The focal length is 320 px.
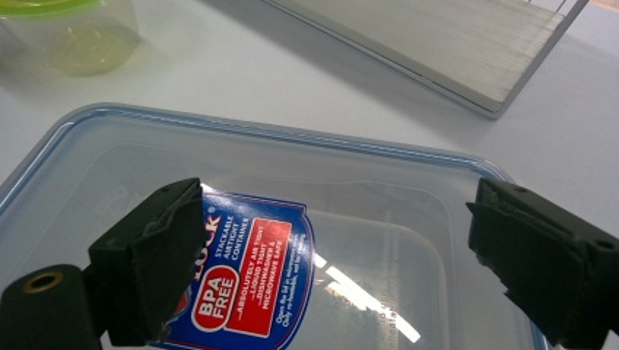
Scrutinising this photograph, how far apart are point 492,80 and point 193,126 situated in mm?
227

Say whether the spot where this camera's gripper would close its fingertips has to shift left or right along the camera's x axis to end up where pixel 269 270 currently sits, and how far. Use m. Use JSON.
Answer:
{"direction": "left", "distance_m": 0.020}

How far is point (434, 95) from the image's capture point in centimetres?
25.0

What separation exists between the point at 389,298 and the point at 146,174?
167 millimetres

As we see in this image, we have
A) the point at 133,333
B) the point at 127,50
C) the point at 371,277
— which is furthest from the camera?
the point at 127,50

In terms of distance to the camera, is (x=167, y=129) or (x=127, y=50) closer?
(x=167, y=129)

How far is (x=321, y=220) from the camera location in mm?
190

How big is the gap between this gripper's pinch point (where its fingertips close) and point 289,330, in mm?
47

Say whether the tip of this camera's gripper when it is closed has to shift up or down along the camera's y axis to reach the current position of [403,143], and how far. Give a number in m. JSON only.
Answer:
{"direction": "up", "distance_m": 0.028}

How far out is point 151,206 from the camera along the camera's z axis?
0.242 ft

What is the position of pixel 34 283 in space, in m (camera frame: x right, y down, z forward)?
(-0.050, 0.020, 0.057)

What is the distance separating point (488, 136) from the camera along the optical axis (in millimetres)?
228

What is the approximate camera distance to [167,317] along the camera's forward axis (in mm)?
68

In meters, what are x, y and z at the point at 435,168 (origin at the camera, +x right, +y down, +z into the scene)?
(0.085, -0.004, 0.212)

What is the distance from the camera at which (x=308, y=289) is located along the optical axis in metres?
0.088

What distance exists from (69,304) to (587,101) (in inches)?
13.20

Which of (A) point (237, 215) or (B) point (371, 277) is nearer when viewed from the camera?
(A) point (237, 215)

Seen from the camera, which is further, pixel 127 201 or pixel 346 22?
pixel 346 22

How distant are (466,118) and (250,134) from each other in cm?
16.1

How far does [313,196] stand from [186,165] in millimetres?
87

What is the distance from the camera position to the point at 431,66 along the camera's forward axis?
0.809 ft

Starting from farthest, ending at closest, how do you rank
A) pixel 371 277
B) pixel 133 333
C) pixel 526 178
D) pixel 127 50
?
pixel 127 50
pixel 526 178
pixel 371 277
pixel 133 333

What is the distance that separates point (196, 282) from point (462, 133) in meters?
0.210

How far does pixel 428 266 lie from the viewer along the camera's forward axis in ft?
0.579

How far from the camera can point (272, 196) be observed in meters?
0.199

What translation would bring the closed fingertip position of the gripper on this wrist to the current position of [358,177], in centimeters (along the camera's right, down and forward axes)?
(2.3, -0.5, 9.5)

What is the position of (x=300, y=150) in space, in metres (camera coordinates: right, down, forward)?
(-0.006, -0.016, 0.219)
